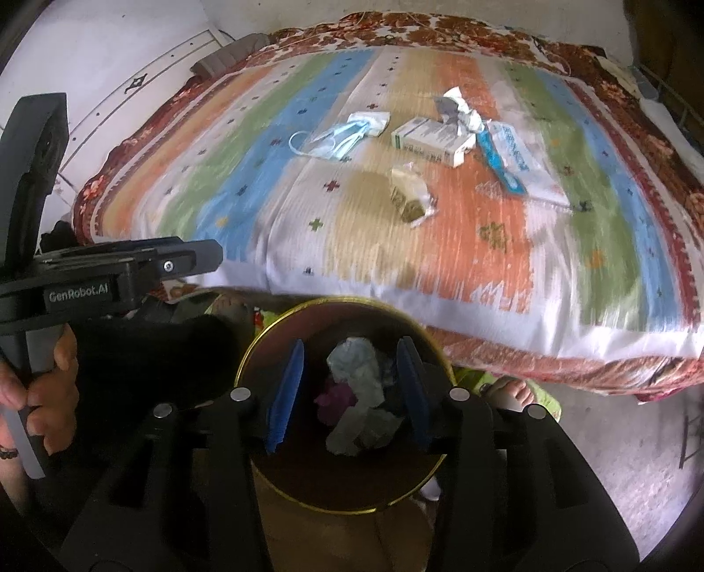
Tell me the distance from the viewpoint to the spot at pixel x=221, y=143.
around 46 cm
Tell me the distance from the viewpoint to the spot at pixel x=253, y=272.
around 32 cm
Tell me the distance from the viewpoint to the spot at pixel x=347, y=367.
around 41 cm
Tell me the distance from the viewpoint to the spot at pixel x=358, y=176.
around 32 cm
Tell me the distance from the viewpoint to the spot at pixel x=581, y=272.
around 22 cm
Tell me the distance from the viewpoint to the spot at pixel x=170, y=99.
around 79 cm
